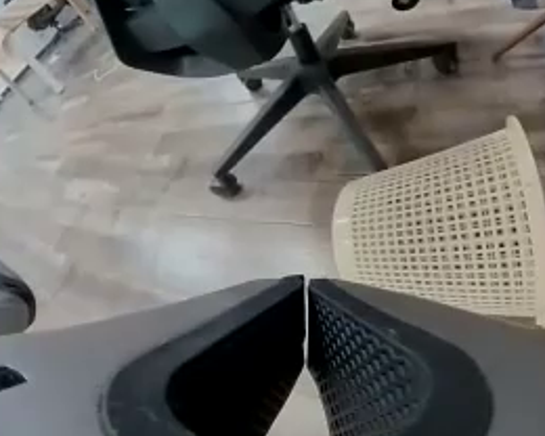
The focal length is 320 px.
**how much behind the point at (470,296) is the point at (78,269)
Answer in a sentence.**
Measured from the camera, the point at (78,269) sits behind the point at (470,296) by 0.630 metres.

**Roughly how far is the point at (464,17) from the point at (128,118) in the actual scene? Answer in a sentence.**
distance from the point at (464,17) to the point at (128,118) is roughly 1.360 metres

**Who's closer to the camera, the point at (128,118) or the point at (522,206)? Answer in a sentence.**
Between the point at (128,118) and the point at (522,206), the lens is nearest to the point at (522,206).

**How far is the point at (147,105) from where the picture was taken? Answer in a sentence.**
The range from the camera to the point at (147,105) is 1.268 metres.

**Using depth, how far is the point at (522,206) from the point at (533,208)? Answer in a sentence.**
From the point at (522,206) to the point at (533,208) it is 0.011 metres.

